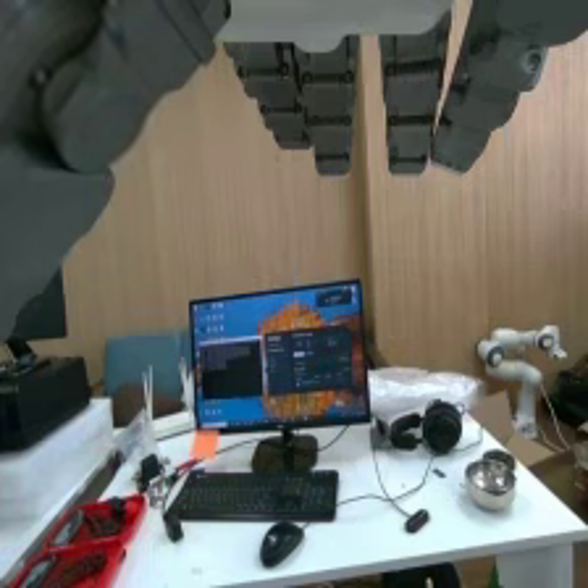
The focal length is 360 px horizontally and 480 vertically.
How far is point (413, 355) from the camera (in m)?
2.65
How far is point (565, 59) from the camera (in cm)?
272.1
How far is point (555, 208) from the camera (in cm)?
273.9
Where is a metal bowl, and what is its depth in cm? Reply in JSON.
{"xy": [492, 484], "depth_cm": 83.6}
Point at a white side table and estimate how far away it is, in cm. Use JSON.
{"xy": [387, 549], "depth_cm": 76.4}
